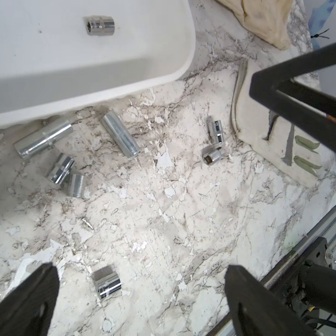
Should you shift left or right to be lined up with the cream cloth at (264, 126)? right
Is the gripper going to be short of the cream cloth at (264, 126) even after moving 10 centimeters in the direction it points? yes
